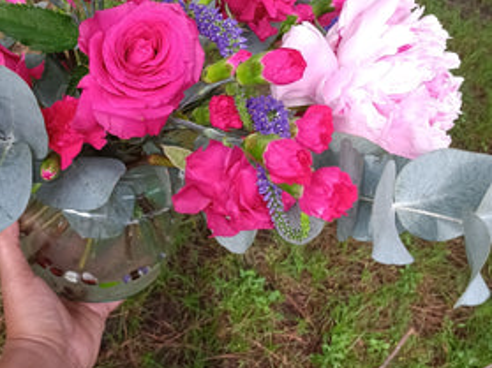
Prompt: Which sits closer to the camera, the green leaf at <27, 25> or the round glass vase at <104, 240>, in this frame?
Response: The green leaf

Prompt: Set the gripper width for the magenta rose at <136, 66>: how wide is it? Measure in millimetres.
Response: ~70 mm

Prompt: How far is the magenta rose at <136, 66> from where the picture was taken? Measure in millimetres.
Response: ~435 mm

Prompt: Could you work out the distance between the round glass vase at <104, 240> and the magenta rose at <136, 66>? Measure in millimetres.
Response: ~296 mm

